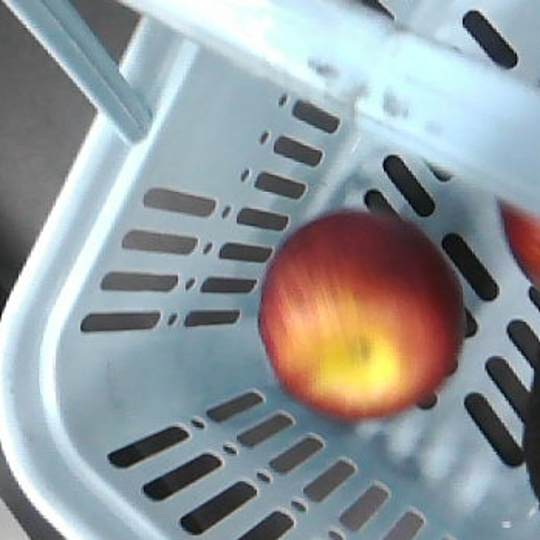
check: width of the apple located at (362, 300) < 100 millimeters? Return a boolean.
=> true
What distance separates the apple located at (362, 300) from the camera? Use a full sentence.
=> The scene depth at the apple located at (362, 300) is 268 millimeters.
